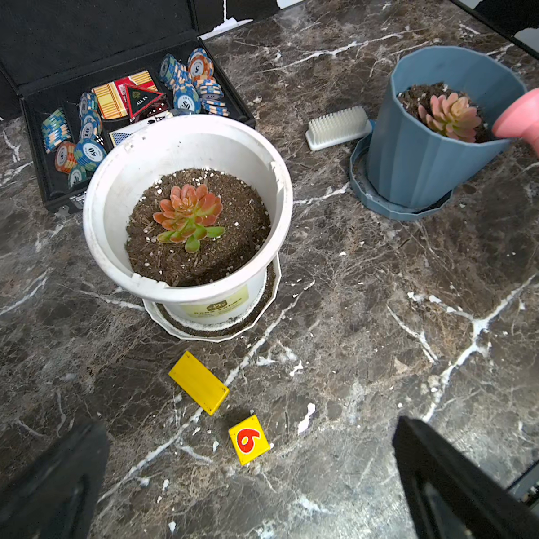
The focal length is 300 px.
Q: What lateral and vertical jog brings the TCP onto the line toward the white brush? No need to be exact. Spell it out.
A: right thirteen centimetres, up six centimetres
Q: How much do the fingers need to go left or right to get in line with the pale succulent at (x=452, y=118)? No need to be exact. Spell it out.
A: right twenty-two centimetres
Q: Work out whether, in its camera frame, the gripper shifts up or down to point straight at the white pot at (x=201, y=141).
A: up
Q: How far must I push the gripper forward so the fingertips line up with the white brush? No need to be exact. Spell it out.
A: thirty-eight centimetres
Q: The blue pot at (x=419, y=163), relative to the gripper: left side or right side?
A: right
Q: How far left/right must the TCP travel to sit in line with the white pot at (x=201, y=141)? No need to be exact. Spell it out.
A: left four centimetres
